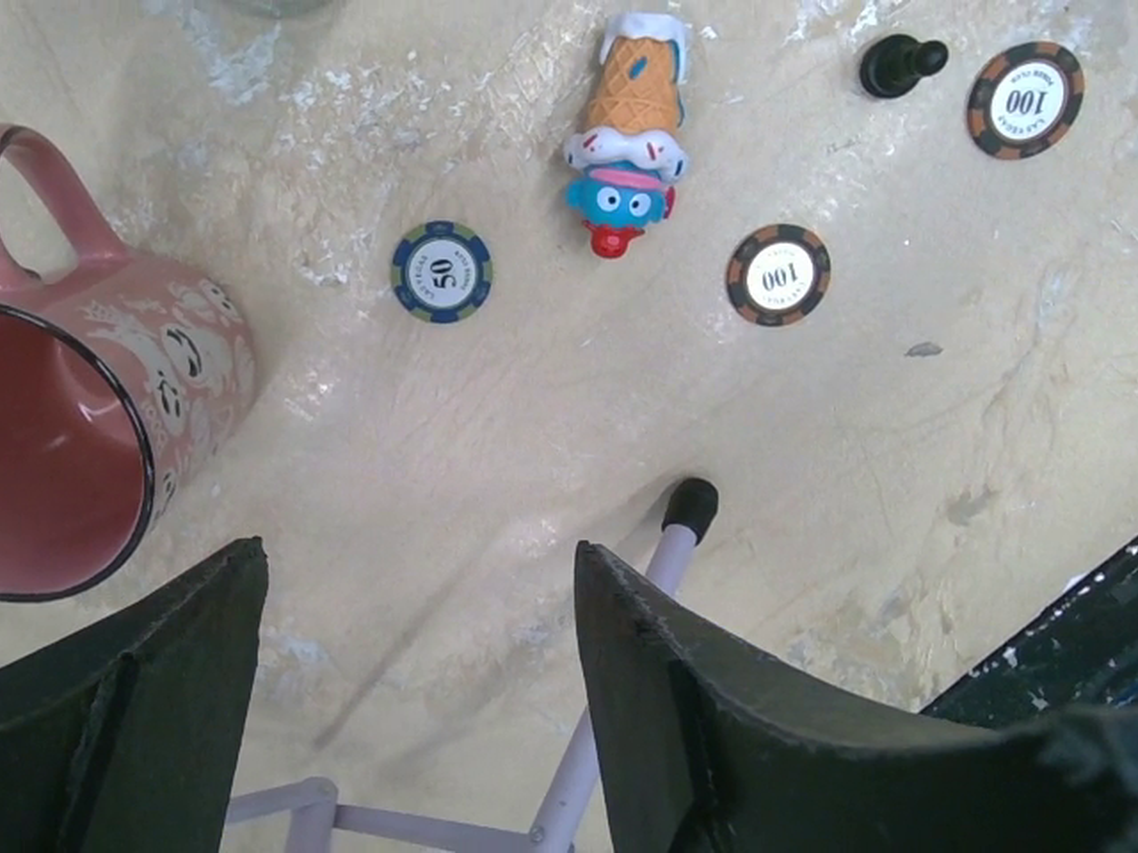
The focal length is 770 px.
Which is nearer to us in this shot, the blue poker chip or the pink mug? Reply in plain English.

The nearer one is the pink mug.

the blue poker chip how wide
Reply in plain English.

3.8 centimetres wide.

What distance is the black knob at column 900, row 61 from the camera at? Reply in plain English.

Around 26.9 centimetres.

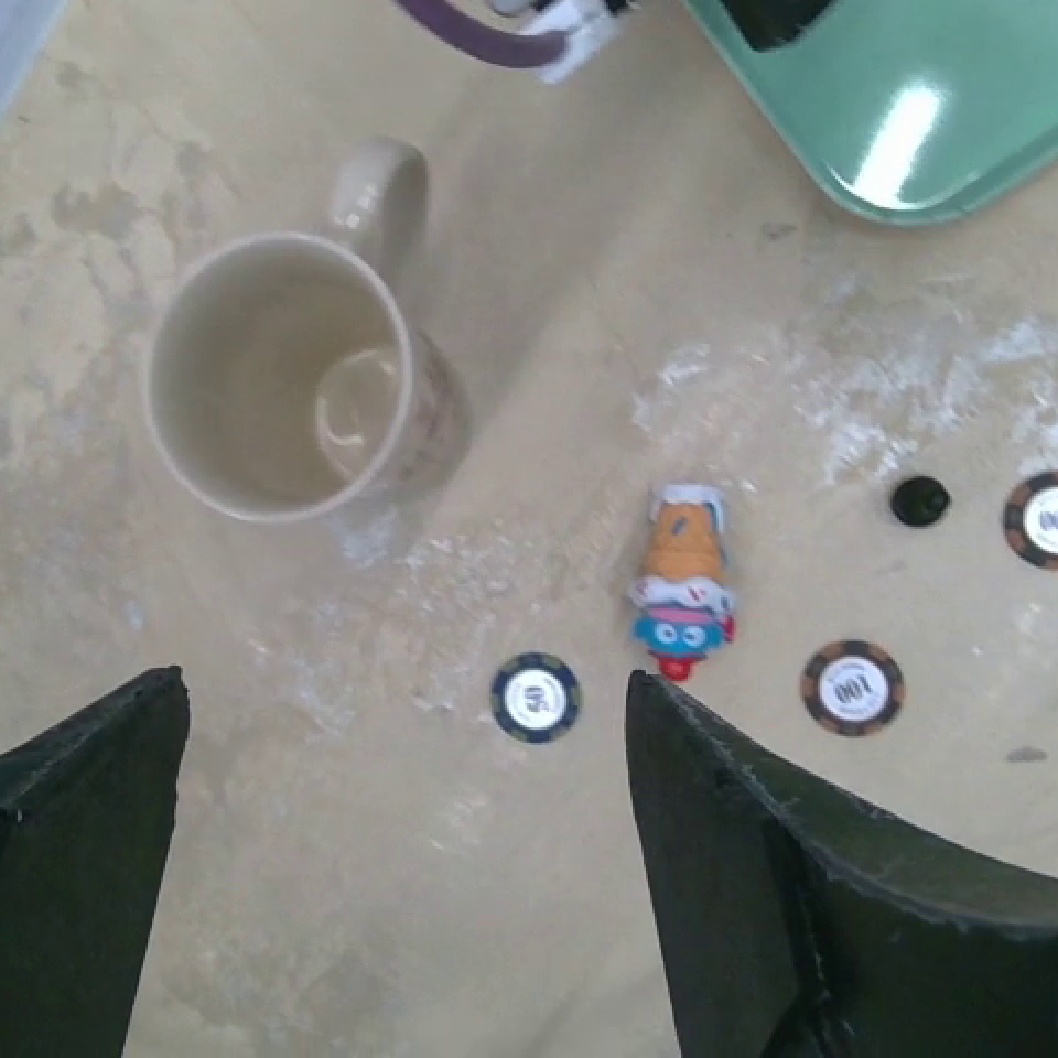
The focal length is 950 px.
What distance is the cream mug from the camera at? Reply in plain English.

Around 41.0 centimetres.

